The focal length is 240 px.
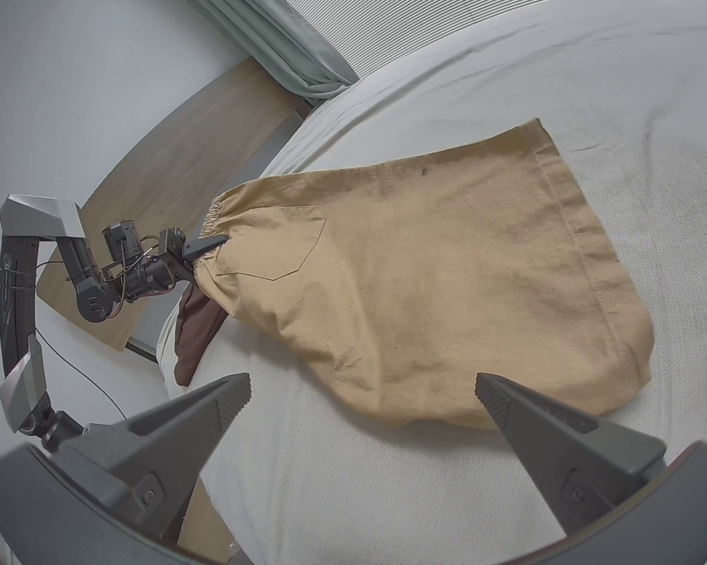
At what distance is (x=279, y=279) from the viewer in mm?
253

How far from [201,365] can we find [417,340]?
0.425m

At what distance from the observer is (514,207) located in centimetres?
16.6

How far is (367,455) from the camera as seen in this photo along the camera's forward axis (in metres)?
0.158

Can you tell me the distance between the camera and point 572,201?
0.136 meters

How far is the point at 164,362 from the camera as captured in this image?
618 mm

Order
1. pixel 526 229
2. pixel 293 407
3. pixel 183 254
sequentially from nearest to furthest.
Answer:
pixel 526 229 → pixel 293 407 → pixel 183 254

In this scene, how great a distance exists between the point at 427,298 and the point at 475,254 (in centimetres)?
4.9

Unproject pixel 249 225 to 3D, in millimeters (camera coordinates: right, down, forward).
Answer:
(-148, -78, 323)

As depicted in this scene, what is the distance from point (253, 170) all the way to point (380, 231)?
100.7 centimetres

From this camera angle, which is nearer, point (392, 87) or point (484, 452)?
point (484, 452)

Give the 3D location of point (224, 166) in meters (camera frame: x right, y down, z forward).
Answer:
(-0.558, -0.482, 0.901)

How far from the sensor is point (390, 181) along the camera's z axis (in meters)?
0.264

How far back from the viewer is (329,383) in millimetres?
181

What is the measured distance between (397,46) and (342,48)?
0.287 m

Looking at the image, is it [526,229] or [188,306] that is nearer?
[526,229]

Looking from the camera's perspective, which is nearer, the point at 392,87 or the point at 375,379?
the point at 375,379

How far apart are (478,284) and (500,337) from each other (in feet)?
0.134

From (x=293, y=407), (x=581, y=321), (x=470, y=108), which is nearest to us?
(x=581, y=321)

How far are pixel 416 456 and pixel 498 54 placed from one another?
63.2 cm

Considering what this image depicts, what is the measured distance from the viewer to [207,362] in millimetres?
393

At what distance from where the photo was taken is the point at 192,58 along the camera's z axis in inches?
28.85

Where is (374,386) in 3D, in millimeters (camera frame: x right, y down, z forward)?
(14, 71, 160)
